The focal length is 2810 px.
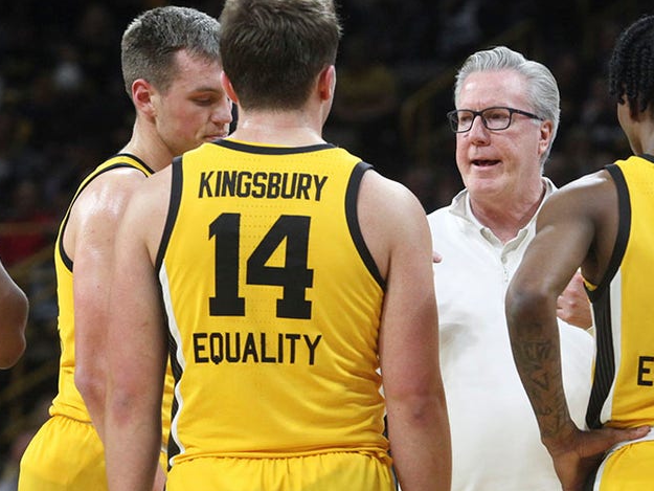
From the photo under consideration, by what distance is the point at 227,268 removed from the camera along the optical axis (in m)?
6.86

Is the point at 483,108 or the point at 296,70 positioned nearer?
the point at 296,70

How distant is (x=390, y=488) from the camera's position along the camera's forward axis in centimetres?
706

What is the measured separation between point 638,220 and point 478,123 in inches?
124

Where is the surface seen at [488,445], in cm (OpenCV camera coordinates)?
(53, 66, 922)

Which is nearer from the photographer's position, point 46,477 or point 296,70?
point 296,70

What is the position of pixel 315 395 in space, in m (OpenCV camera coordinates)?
(-0.03, 0.37, 6.88)

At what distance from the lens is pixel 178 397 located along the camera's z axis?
7.11 meters

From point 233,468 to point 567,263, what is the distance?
979 millimetres

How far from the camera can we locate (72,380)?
369 inches

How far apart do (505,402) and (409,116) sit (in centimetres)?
1737

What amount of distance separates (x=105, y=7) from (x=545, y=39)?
5.02 metres

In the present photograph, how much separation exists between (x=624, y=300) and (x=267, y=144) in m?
0.98

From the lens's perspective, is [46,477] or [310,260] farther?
[46,477]

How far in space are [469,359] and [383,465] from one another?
2.37 metres

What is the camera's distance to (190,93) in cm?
966

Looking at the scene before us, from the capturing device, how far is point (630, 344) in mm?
7117

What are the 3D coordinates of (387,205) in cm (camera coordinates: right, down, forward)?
(15, -10, 700)

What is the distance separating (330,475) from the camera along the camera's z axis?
6830 millimetres

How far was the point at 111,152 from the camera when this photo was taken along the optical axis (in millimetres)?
27039

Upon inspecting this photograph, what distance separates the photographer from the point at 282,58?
23.4 feet
